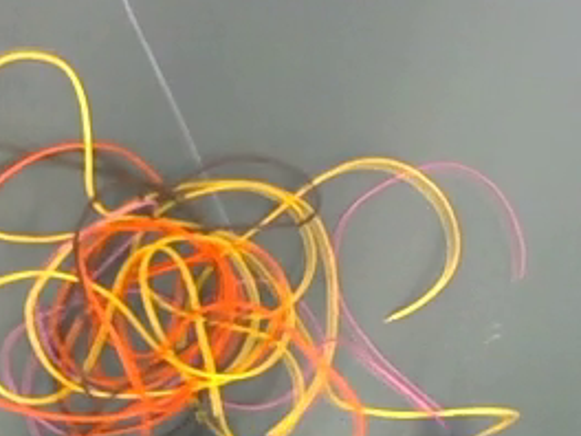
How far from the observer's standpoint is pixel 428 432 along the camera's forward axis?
1.230 ft

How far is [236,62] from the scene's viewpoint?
1.289 feet

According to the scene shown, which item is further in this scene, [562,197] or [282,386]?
[562,197]

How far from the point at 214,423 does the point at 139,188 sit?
105 mm

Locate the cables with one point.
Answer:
[172, 313]

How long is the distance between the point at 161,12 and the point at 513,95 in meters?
0.167

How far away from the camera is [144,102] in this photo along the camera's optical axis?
1.252ft

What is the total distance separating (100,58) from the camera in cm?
38.2

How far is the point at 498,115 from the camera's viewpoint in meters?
0.411

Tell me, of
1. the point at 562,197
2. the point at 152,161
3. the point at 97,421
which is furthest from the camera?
the point at 562,197

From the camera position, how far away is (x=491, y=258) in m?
0.396

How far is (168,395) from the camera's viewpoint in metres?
0.354

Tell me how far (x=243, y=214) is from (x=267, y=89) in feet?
0.191

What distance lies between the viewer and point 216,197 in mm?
379

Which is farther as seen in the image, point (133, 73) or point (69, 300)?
point (133, 73)

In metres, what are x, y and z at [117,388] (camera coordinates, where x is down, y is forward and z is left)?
(0.071, 0.352, 0.071)

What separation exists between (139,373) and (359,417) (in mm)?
97

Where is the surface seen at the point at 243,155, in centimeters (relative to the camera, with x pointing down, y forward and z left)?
(-2.7, 38.5, 2.1)
